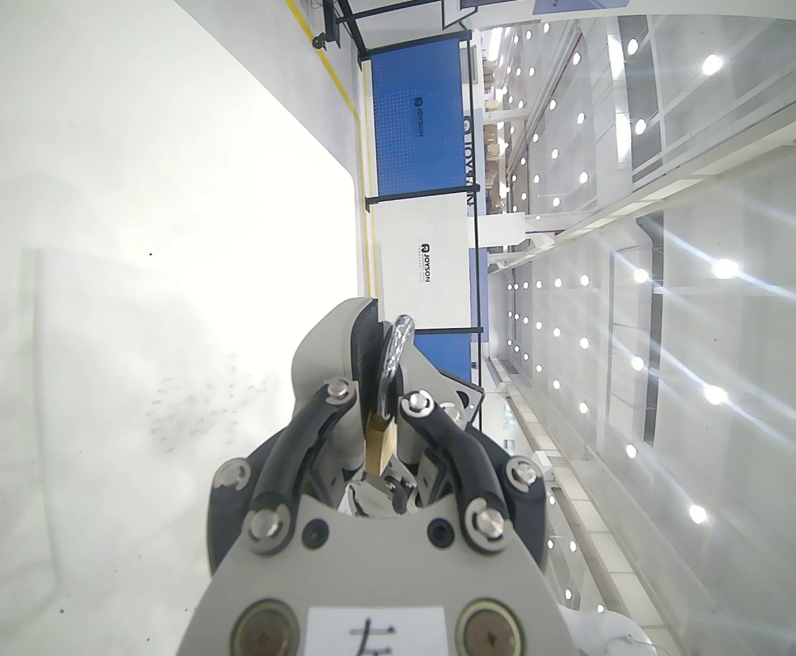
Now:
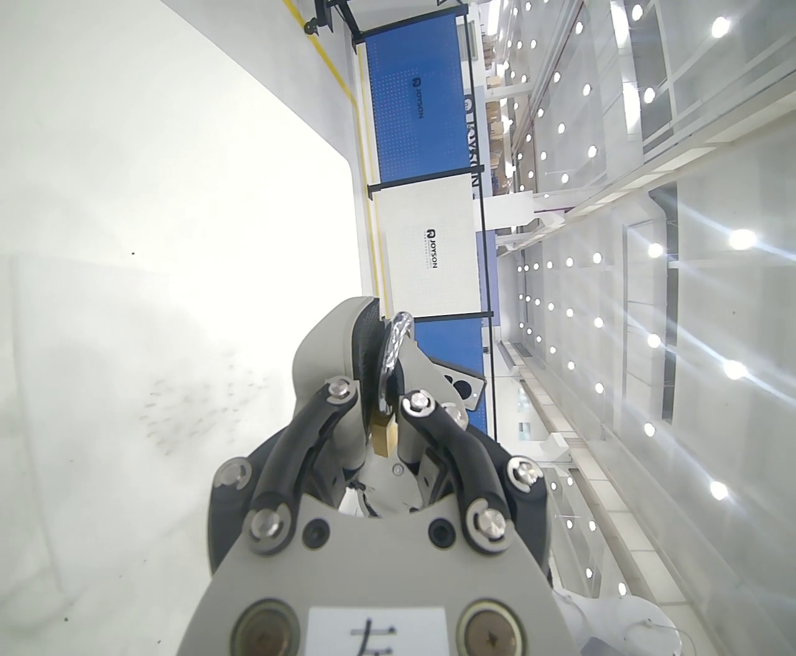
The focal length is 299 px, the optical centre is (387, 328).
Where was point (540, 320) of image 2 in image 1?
[527, 338]
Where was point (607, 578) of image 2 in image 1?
[586, 599]
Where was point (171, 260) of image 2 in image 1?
[185, 263]
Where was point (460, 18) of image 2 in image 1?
[463, 43]
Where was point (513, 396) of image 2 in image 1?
[499, 412]
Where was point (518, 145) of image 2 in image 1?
[512, 167]
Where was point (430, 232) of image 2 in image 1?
[424, 247]
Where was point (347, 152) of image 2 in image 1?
[348, 164]
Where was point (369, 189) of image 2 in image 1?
[367, 201]
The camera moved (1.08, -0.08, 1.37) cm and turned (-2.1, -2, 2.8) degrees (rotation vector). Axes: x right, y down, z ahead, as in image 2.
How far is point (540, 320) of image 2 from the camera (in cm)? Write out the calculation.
Same point in image 1: (527, 338)
Lens distortion: small
Corrected for the turn = (527, 338) rotated by (2.1, 2, -2.8) degrees = (540, 320)
Shift in x = 540 - 540 = 0 px, too small to triangulate
Depth ≈ 667.4 cm
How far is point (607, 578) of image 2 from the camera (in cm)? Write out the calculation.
Same point in image 1: (586, 599)
Lens distortion: too large to triangulate
Depth ≈ 415.2 cm
